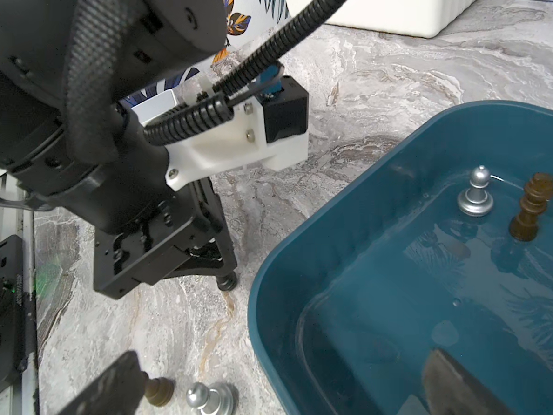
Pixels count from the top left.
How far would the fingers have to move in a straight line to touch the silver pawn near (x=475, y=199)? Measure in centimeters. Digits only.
21.6

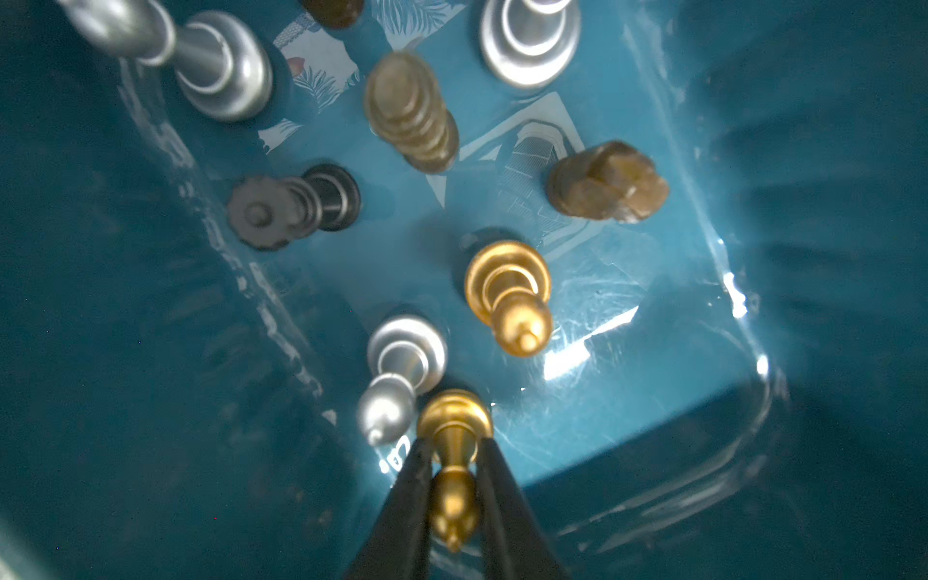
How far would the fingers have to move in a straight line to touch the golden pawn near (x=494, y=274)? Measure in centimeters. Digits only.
5.2

